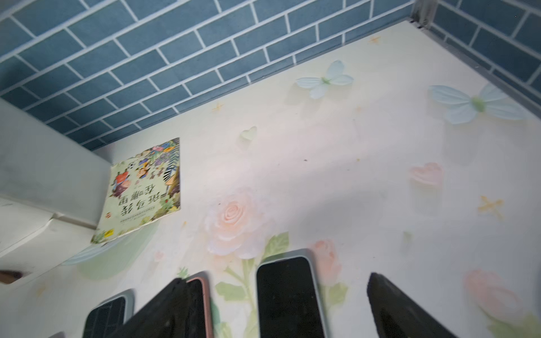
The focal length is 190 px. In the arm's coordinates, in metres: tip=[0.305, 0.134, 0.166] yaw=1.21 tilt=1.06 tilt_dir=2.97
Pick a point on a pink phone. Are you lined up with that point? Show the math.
Pink phone: at (200, 317)
Spot straight below the gripper: (315, 296)
Error right in the image ≈ -0.147 m
Error up in the image ≈ -0.022 m
Image right, in the arm's axes = (cos(yaw), sin(yaw)) = (cos(1.21), sin(1.21)) = (0.353, 0.936)
Image up, in the arm's axes = (-sin(yaw), cos(yaw)) = (-0.936, 0.353)
Move = error right × image right + error up × image up = -0.147 × (0.353, 0.936) + (-0.022) × (-0.936, 0.353) = (-0.031, -0.145) m
Target = tip + move = (0.305, 0.134) + (-0.031, -0.145) = (0.274, -0.011) m
Distance to move = √((-0.031)² + (-0.145)²) = 0.148 m
Lined up (within 0.02 m)? 0.148 ≥ 0.02, so no
